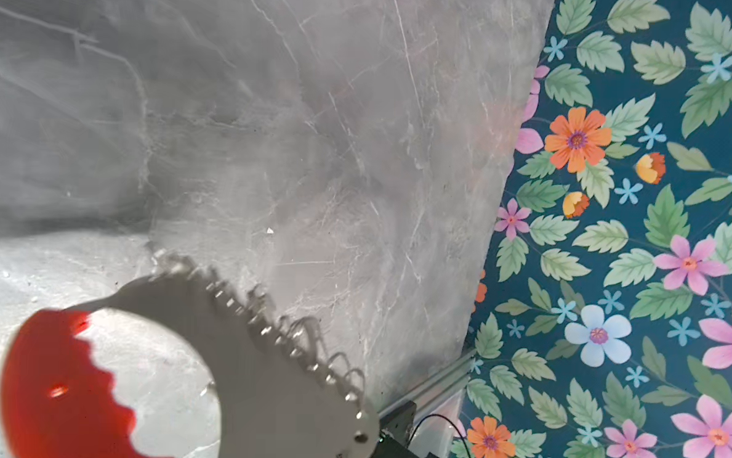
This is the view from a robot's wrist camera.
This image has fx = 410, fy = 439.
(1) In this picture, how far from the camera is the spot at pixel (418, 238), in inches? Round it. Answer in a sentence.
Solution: In this image, the depth of the spot at pixel (418, 238) is roughly 18 in.
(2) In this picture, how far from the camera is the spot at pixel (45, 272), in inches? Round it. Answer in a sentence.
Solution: In this image, the depth of the spot at pixel (45, 272) is roughly 7 in.
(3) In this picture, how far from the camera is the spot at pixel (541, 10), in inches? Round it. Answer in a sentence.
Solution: In this image, the depth of the spot at pixel (541, 10) is roughly 23 in.
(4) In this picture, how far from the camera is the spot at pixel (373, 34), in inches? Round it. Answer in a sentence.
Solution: In this image, the depth of the spot at pixel (373, 34) is roughly 13 in.
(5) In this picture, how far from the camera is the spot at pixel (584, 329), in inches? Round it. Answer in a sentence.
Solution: In this image, the depth of the spot at pixel (584, 329) is roughly 26 in.
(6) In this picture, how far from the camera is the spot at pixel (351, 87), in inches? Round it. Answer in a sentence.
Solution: In this image, the depth of the spot at pixel (351, 87) is roughly 13 in.
